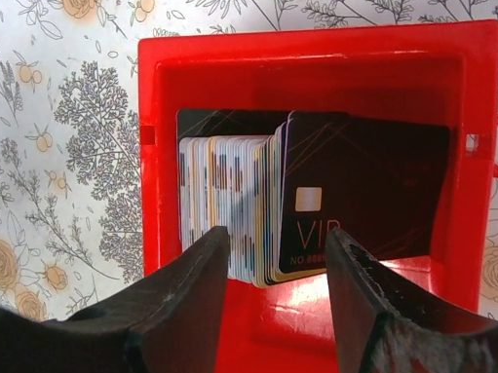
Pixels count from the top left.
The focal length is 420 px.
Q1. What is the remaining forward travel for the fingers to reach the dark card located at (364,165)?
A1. 23 mm

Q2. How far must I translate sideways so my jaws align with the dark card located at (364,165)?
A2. right 33 mm

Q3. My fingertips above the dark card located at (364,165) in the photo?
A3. no

